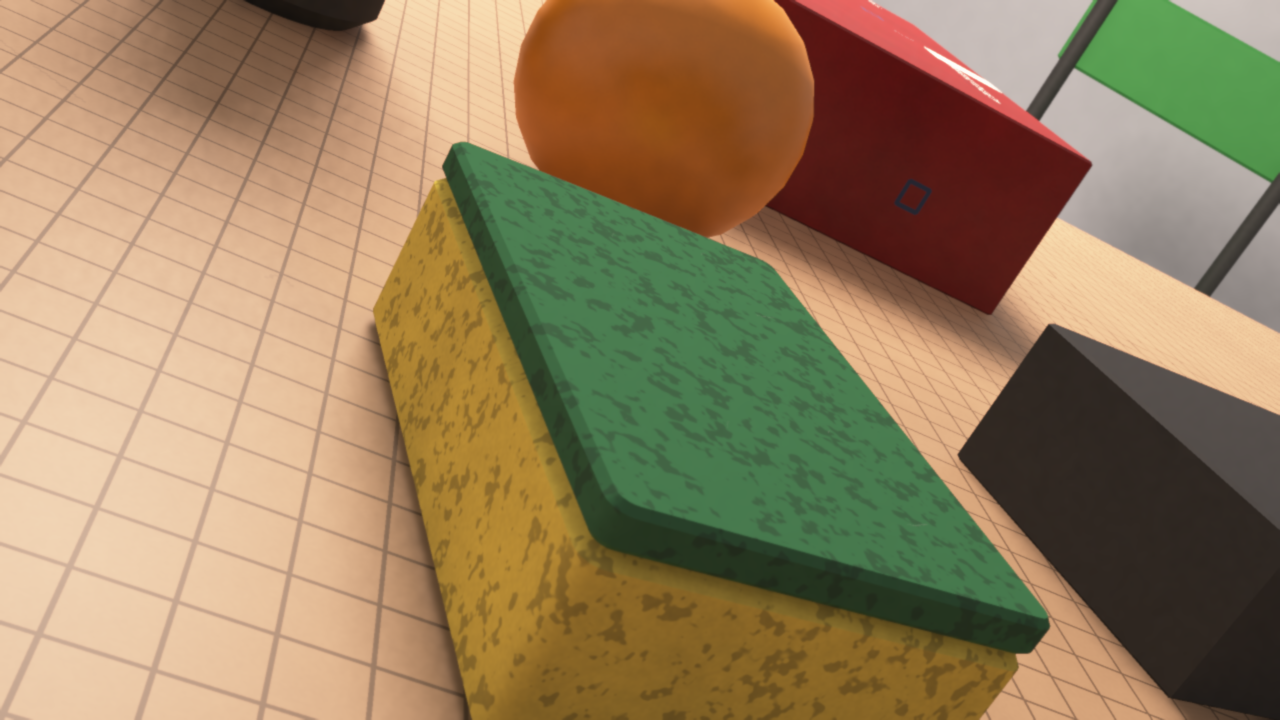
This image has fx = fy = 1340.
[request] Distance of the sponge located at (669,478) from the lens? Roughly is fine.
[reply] 6 inches
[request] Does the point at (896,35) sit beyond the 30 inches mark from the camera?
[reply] no
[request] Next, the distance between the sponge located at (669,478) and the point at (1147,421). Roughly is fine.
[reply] 7 inches
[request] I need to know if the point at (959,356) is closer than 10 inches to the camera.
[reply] no
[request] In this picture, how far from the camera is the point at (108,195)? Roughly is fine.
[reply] 9 inches
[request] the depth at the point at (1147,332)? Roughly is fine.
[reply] 24 inches
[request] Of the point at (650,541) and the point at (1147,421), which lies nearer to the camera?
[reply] the point at (650,541)
